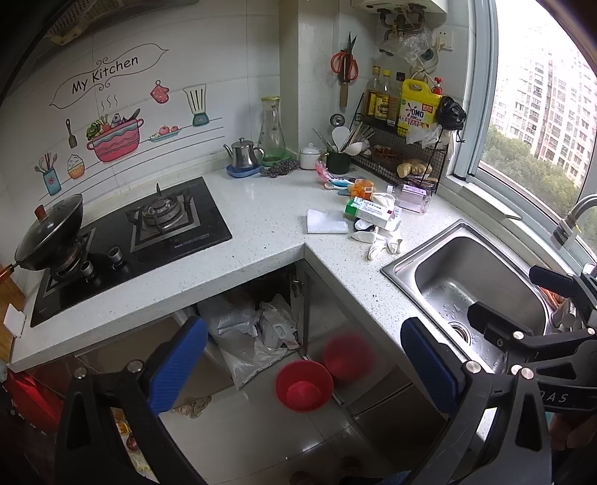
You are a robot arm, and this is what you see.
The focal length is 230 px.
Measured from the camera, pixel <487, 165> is twenty-one inches away.
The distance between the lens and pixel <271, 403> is thirty-one inches.
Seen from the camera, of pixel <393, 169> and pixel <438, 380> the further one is pixel <393, 169>.
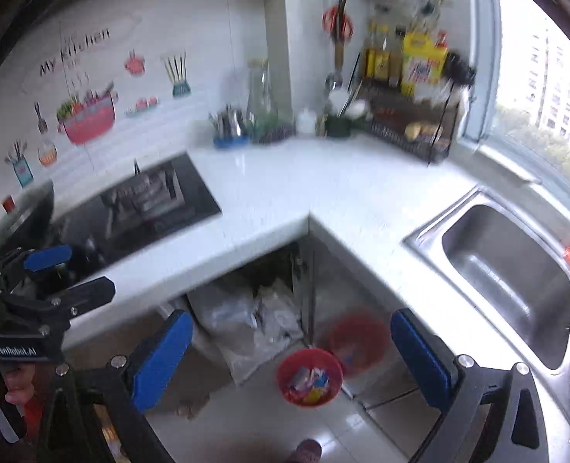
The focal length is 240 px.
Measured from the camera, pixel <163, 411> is twenty-eight inches away.
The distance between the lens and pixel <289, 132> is twenty-six inches.
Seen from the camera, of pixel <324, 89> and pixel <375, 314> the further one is pixel <324, 89>.
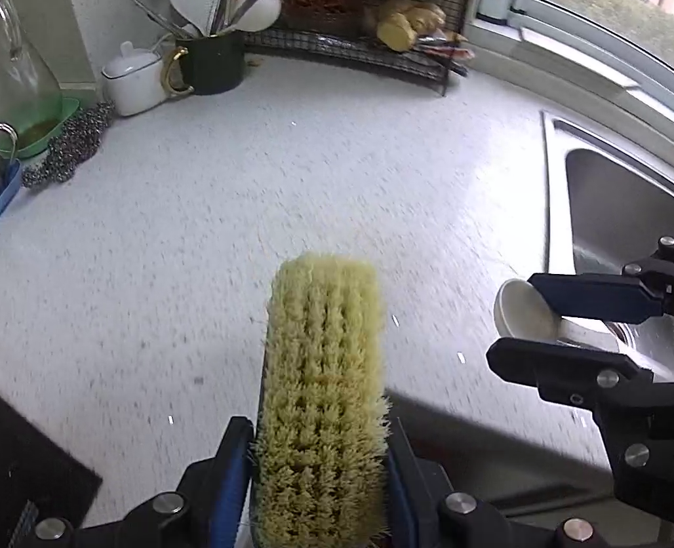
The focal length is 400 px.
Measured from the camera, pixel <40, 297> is ten inches away.
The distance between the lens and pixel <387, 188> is thirteen inches.
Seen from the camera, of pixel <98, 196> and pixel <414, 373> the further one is pixel <98, 196>.
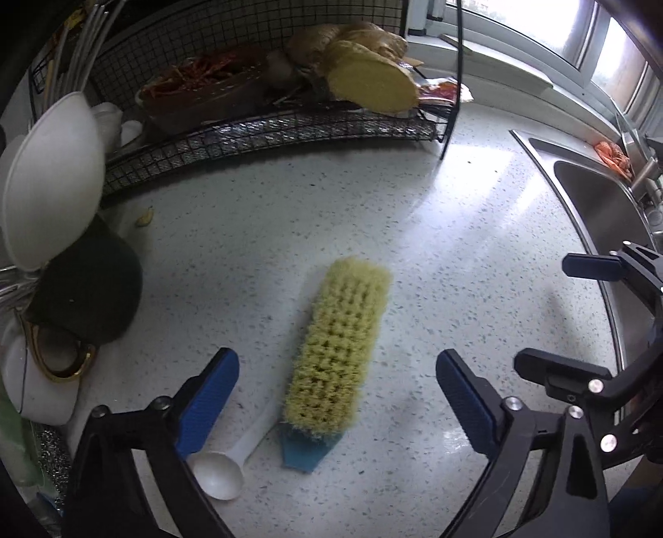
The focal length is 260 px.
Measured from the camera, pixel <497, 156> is seven inches away.
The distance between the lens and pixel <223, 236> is six inches.
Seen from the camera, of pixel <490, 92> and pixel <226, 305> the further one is pixel <490, 92>.
